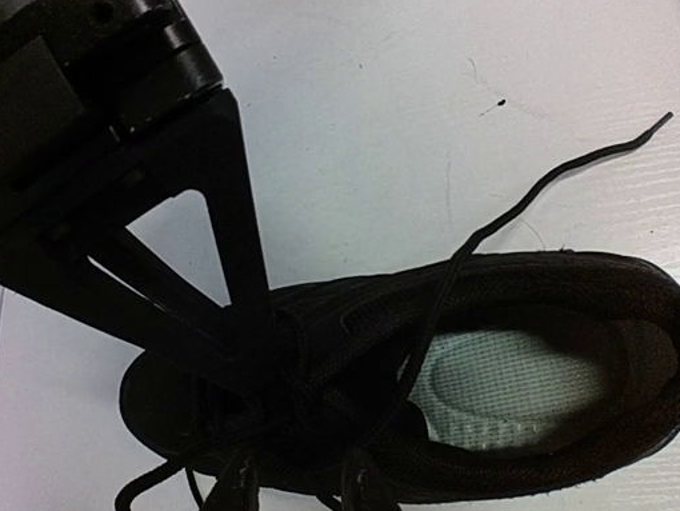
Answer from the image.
the spot at x=30, y=267 z-depth (centimetres) ... 8.0
true distance the spot at x=366, y=258 to the spot at x=8, y=435 (centimetres) ... 47.2
depth to the spot at x=311, y=36 (centimetres) ... 30.2
farther from viewpoint the spot at x=638, y=254 vs the spot at x=8, y=435 ... spot at x=8, y=435
depth offset the spot at x=366, y=258 relative to the spot at x=287, y=340 (centimetres) ... 11.5
the spot at x=311, y=36–the spot at x=30, y=267 distance (centimetres) ... 27.8
the spot at x=264, y=338 z distance from camera (centimetres) ... 12.1
